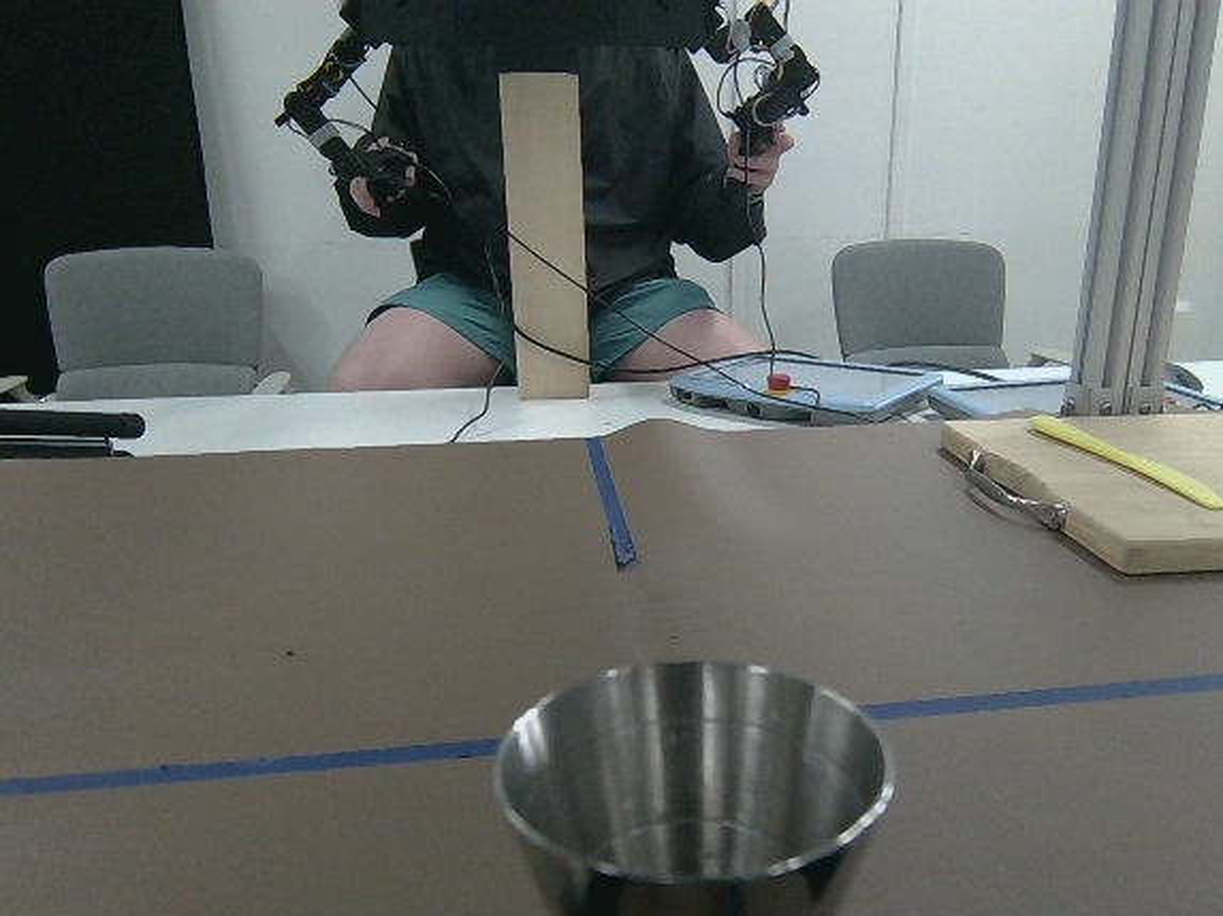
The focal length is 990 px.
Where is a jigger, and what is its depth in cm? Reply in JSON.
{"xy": [694, 806], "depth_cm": 14.1}
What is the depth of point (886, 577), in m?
0.47
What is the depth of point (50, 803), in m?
0.31
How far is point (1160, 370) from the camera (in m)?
0.74
